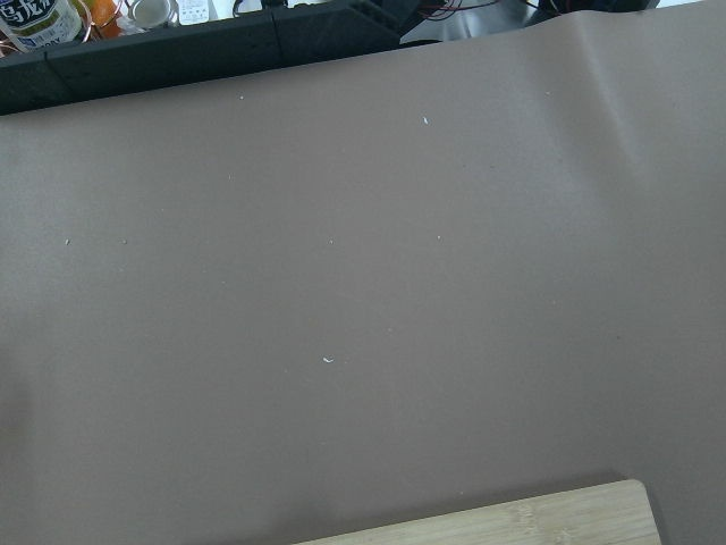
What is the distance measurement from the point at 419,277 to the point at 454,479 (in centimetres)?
14.9

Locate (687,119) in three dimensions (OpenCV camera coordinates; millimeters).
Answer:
(277, -133, 450)

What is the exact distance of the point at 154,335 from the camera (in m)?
0.40

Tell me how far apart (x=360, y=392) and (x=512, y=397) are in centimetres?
11.1

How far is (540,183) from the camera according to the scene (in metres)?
0.43

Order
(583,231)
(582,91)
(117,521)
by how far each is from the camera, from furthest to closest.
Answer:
1. (582,91)
2. (583,231)
3. (117,521)

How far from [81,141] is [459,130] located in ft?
1.06

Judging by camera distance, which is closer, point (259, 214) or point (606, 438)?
point (606, 438)

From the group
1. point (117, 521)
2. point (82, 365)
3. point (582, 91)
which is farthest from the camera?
point (582, 91)

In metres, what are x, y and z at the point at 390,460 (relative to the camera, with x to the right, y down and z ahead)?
(0.019, 0.131, 0.375)

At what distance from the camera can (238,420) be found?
0.38m

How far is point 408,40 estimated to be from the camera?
507 millimetres

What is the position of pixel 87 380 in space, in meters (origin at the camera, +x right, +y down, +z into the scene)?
(-0.206, 0.079, 0.393)

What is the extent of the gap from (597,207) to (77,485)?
0.45 metres

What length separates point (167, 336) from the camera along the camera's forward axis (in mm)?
402

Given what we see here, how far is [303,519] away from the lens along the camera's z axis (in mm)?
365

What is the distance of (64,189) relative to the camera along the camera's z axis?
0.44 metres

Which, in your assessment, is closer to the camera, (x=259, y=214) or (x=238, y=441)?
(x=238, y=441)

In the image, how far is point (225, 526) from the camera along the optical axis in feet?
1.20

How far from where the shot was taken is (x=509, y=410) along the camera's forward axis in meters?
0.38

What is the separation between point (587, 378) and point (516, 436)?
0.07 meters

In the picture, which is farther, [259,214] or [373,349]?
[259,214]

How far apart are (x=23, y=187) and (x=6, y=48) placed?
6.17 inches
